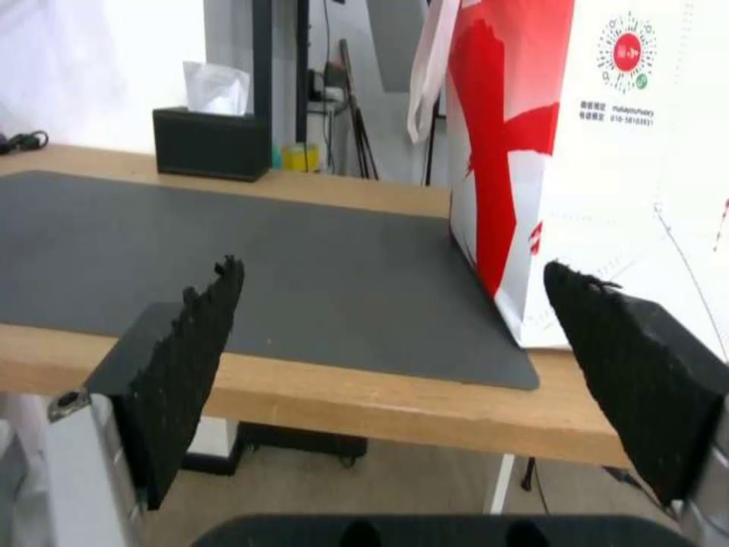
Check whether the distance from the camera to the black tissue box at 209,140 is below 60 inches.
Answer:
Yes
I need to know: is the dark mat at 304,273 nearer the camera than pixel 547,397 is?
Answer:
No
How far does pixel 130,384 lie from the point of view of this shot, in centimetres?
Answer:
7.2 centimetres
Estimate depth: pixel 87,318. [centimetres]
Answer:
32.8 centimetres
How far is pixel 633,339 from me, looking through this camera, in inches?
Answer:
3.6 inches
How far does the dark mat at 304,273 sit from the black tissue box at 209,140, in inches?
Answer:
17.0 inches
